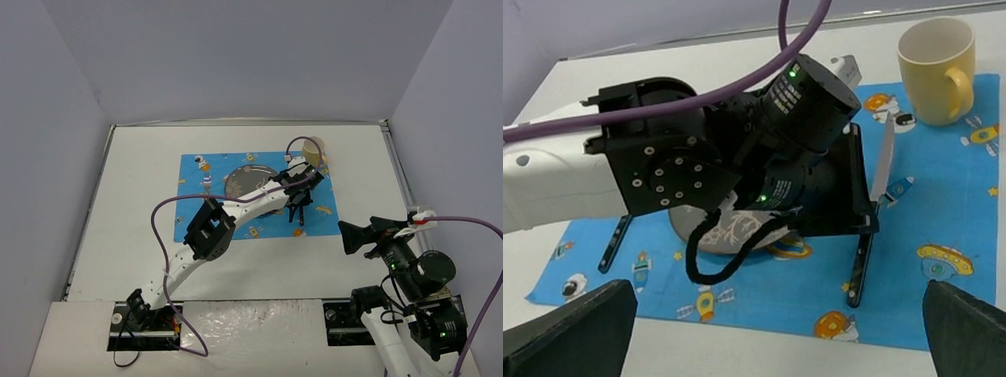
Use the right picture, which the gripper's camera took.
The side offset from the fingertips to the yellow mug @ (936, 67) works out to 16.0 cm right.
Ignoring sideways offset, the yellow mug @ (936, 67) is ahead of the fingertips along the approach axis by 35.6 cm.
